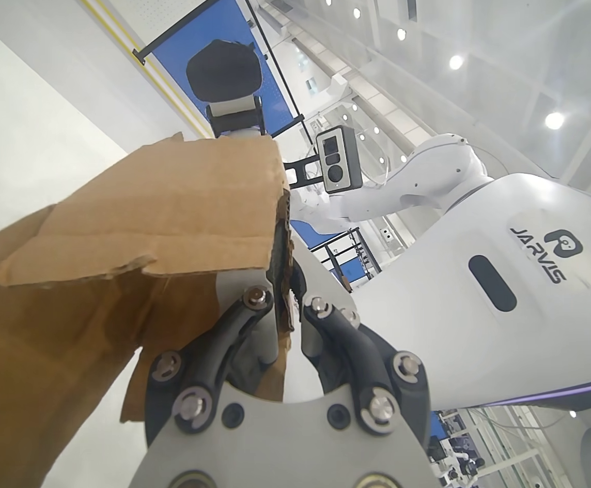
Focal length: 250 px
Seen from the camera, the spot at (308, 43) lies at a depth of nineteen feet.
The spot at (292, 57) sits eighteen feet from the camera.
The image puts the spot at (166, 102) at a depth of eight feet.
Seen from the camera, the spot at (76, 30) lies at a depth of five feet.
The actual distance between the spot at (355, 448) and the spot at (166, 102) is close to ten feet.
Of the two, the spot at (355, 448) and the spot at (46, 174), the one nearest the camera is the spot at (355, 448).
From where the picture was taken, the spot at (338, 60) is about twenty feet away.
